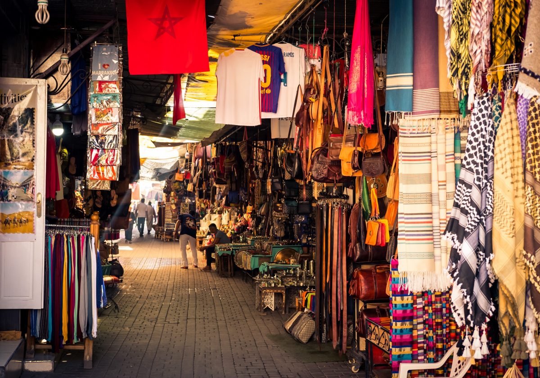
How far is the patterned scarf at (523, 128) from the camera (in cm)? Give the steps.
Edge pixels: (528, 99), (523, 162)
Actual span ≈ 30.5 cm
Span in the image = √((528 - 523)² + (162 - 99)²) = 63 px
Focal length ≈ 540 px
Distance from the camera = focal length · actual span / span in the image = 540 · 30.5 / 63 = 261.4 cm
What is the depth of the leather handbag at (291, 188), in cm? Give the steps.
Edge pixels: (291, 179), (291, 198)
Actual span ≈ 35.6 cm
Span in the image = 198 - 179 = 19 px
Distance from the camera = focal length · actual span / span in the image = 540 · 35.6 / 19 = 1011.8 cm
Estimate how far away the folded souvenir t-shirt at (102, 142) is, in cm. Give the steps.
Edge pixels: (88, 142), (119, 142)
Actual span ≈ 32.5 cm
Span in the image = 119 - 88 = 31 px
Distance from the camera = focal length · actual span / span in the image = 540 · 32.5 / 31 = 566.1 cm
